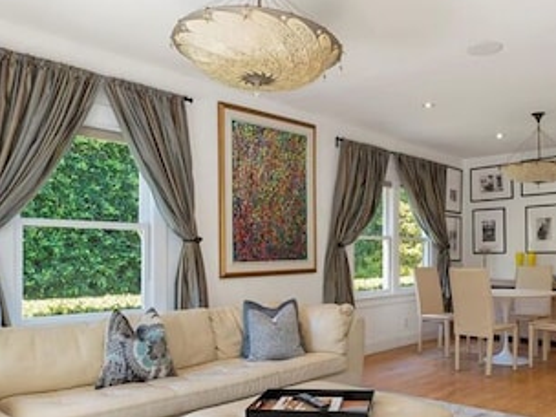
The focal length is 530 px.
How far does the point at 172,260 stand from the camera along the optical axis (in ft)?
14.3

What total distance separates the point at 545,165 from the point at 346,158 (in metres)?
2.05

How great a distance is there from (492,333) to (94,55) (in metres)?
4.11

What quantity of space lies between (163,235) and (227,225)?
0.58 m

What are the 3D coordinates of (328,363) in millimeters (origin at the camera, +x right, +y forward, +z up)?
(375, 3794, -1133)

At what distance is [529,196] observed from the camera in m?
6.95

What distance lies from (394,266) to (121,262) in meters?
3.52

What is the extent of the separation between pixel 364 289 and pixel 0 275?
381 cm

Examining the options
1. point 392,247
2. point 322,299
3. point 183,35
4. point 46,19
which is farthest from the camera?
point 392,247

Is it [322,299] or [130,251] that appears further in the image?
[322,299]

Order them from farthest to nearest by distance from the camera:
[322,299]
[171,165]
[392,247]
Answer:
[392,247], [322,299], [171,165]

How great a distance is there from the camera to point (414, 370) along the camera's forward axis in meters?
5.11

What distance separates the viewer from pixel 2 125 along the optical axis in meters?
3.57

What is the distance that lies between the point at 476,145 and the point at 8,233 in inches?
213

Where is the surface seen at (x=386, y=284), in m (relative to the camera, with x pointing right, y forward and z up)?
(1.37, 6.47, -0.95)

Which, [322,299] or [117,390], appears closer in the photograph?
[117,390]

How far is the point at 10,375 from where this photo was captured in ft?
9.86

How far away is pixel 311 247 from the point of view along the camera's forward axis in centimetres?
537

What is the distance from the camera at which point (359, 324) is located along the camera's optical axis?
414 cm

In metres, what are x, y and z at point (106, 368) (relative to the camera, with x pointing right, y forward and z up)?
(-0.98, 3.19, -0.94)

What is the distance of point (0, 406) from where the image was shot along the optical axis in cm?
287

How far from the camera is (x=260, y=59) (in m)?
2.57

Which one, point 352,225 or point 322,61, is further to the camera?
point 352,225
